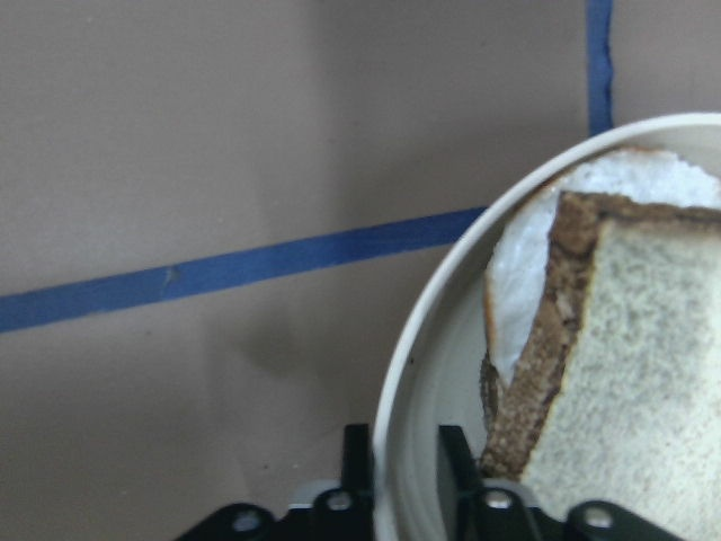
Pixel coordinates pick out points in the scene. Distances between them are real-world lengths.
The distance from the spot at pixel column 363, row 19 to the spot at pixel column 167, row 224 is 7.9 cm.
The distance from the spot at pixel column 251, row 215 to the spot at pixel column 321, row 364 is 5.1 cm.
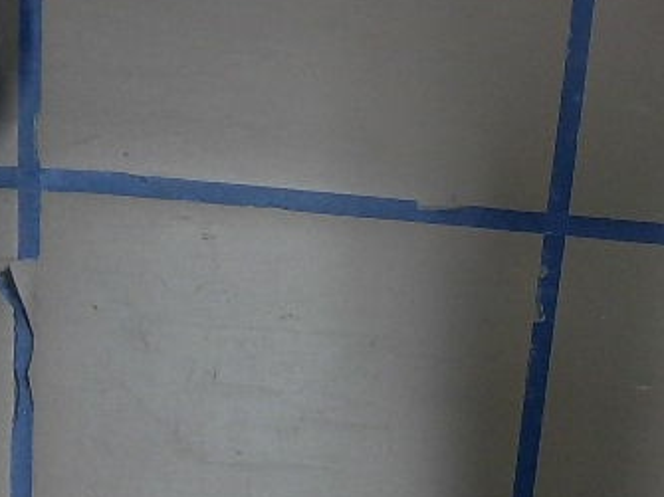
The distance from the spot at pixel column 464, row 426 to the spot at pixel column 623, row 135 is 15.4 cm.
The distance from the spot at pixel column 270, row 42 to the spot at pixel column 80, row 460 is 21.6 cm.
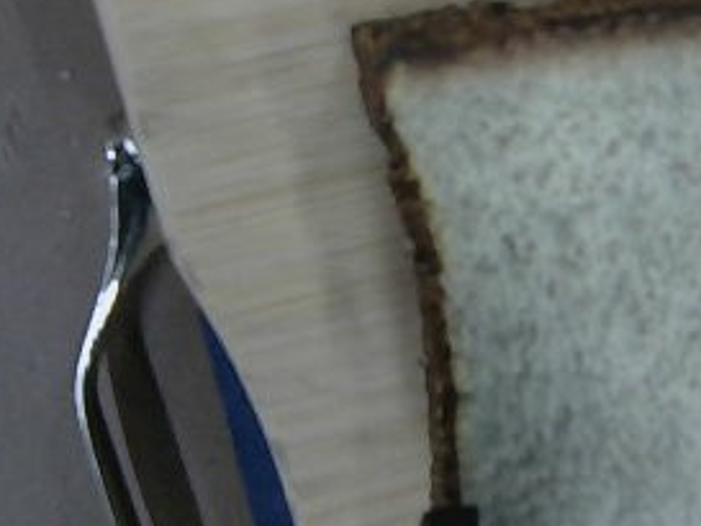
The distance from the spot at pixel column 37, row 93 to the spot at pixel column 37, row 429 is 4.8 cm.
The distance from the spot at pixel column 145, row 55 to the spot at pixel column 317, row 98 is 2.1 cm.
